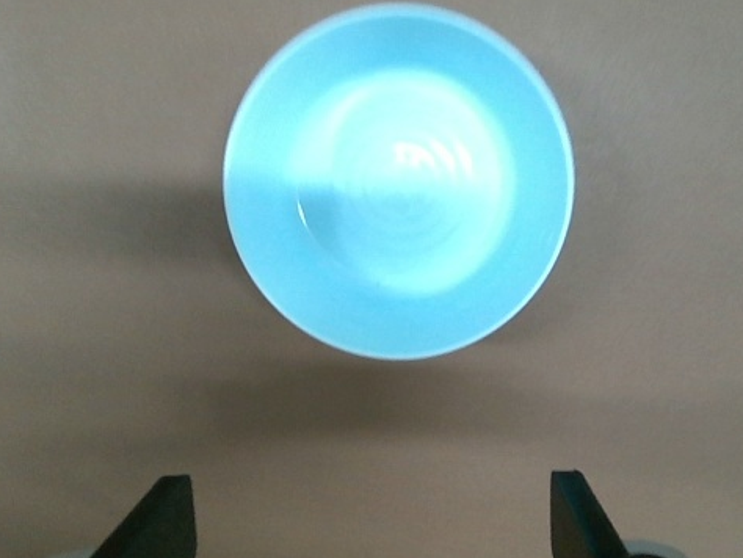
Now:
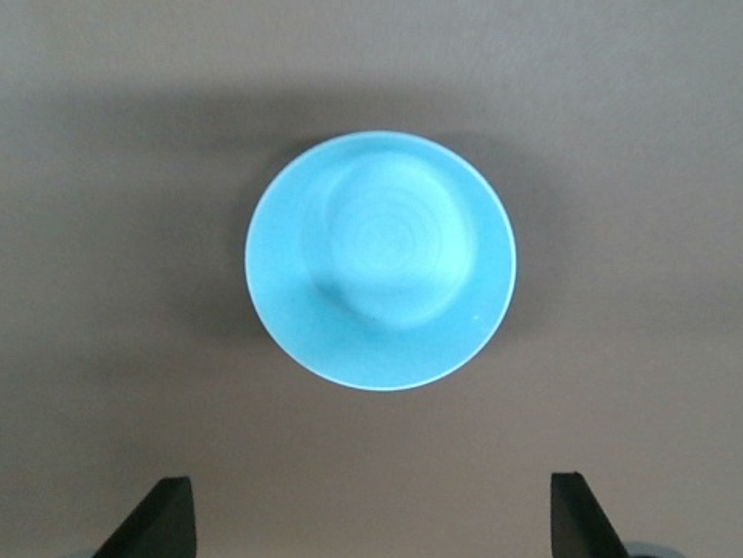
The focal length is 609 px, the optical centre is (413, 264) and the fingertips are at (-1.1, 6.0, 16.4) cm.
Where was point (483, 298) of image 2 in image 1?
[522, 253]
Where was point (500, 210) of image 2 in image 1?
[557, 127]
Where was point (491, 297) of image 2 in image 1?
[534, 249]
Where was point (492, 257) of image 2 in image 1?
[541, 193]
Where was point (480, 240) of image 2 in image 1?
[524, 171]
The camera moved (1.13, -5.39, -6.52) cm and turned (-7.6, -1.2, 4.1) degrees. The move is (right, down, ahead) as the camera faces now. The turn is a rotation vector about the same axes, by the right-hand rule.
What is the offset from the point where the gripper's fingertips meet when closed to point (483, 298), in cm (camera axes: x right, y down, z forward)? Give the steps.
Same point in image 1: (522, 253)
Lens distortion: small
Corrected for the turn = (522, 253) rotated by (7.6, 1.2, -4.1) degrees = (533, 163)
Parallax in y = 163 − 298 = -135 px
Pixels from centre = 163 − 264 = -101 px
Depth = (focal length × move down − pixels from centre × move ahead) / parallax = (609 × (-5.39) − (-101) × (-6.52)) / (-135) = (-3282.51 − 658.52) / (-135) = -3941.03 / (-135) = 29.2 cm
Right of the camera = (x − centre x) × depth / focal length = (483 − 413) × 29.2 / 609 = 3.4 cm
Down from the camera = (y − centre y) × depth / focal length = (298 − 264) × 29.2 / 609 = 1.6 cm
Offset = (right, down, depth) − fingertips = (3.4, 1.6, 29.2) − (-1.1, 6.0, 16.4) = (4.5, -4.4, 12.8) cm
Between the fingers? no
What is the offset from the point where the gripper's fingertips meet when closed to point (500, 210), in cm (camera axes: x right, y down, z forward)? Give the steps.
Same point in image 1: (557, 127)
Lens distortion: small
Corrected for the turn = (557, 127) rotated by (7.6, 1.2, -4.1) degrees = (563, 27)
Parallax in y = 27 − 210 = -183 px
Pixels from centre = 27 − 264 = -237 px
Depth = (focal length × move down − pixels from centre × move ahead) / parallax = (609 × (-5.39) − (-237) × (-6.52)) / (-183) = (-3282.51 − 1545.24) / (-183) = -4827.75 / (-183) = 26.4 cm
Right of the camera = (x − centre x) × depth / focal length = (500 − 413) × 26.4 / 609 = 3.8 cm
Down from the camera = (y − centre y) × depth / focal length = (210 − 264) × 26.4 / 609 = -2.3 cm
Offset = (right, down, depth) − fingertips = (3.8, -2.3, 26.4) − (-1.1, 6.0, 16.4) = (4.9, -8.3, 10.0) cm
Between the fingers? no
